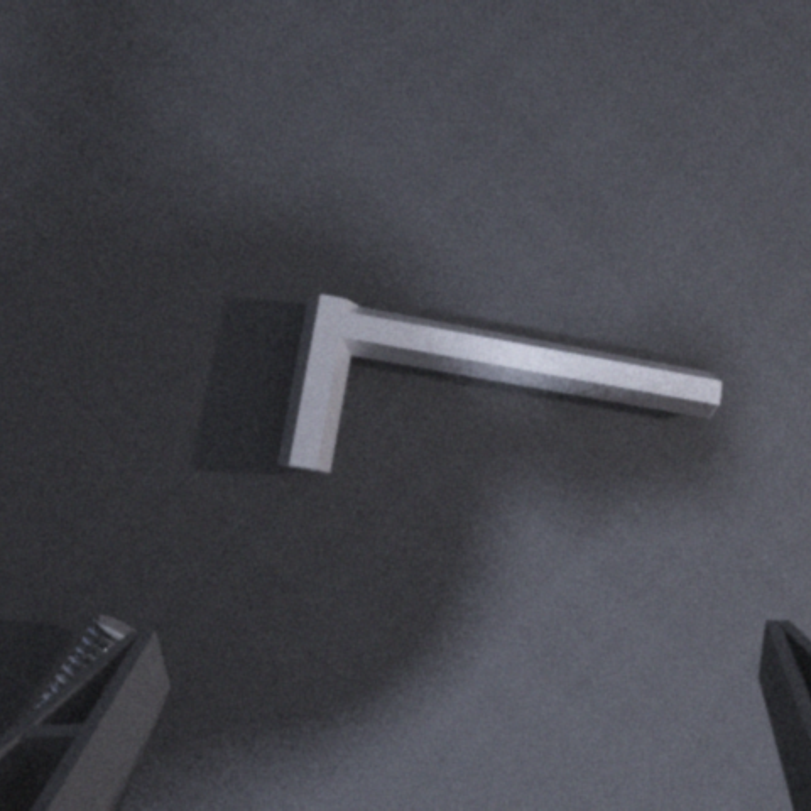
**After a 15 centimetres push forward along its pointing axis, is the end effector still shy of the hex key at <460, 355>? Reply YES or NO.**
NO.

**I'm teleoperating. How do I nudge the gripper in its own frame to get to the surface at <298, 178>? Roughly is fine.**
Left: 3 centimetres, up: 4 centimetres, forward: 8 centimetres.

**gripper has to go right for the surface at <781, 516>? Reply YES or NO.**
YES.

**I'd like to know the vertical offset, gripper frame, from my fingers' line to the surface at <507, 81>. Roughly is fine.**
Up: 6 centimetres.

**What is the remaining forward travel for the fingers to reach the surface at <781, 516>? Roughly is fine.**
Approximately 6 centimetres.

